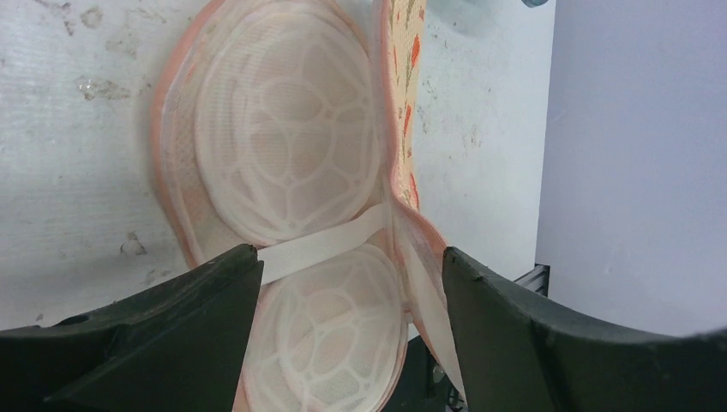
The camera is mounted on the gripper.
Sliding the white strap near [298, 253] over to the bag near [286, 90] would move it in the image in this vertical direction: up.
For the white strap near [298, 253] to line up with the gripper, a person would need to move it in this view to the right.
